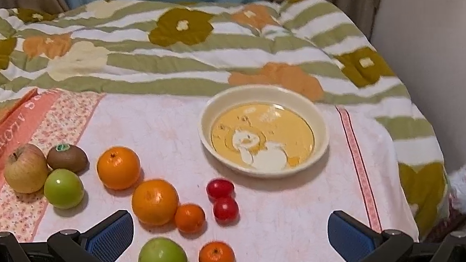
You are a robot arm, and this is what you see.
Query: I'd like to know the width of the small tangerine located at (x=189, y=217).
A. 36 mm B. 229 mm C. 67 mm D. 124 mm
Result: A. 36 mm
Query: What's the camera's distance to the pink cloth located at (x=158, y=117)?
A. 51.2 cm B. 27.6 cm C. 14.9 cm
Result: A. 51.2 cm
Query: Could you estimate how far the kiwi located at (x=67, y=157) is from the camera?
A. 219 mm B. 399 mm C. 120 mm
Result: B. 399 mm
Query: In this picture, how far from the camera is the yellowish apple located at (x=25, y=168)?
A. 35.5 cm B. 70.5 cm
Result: A. 35.5 cm
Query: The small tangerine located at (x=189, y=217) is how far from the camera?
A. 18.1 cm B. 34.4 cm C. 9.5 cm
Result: B. 34.4 cm
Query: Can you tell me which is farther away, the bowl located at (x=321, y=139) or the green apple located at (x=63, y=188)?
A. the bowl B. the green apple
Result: A. the bowl
